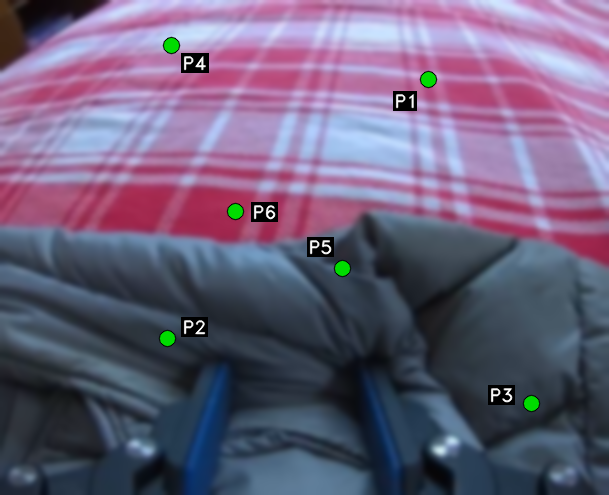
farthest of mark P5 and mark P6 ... mark P6
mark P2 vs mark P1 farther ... mark P1
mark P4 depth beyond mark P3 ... 218 millimeters
